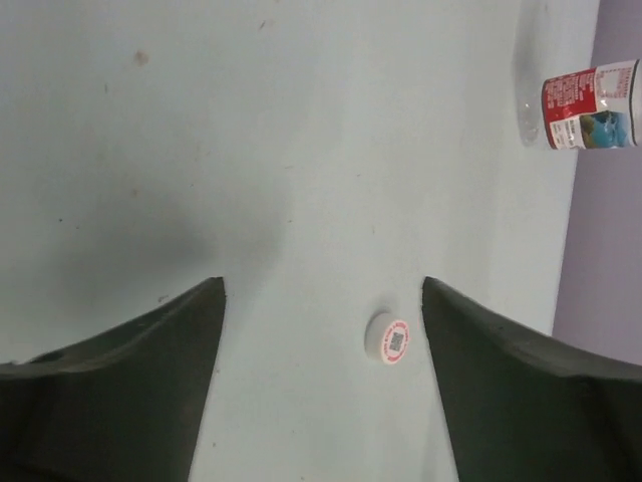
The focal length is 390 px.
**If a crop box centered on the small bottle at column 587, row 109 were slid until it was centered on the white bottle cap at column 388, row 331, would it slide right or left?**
Left.

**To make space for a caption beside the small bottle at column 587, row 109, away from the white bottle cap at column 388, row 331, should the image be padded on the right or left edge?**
Right.

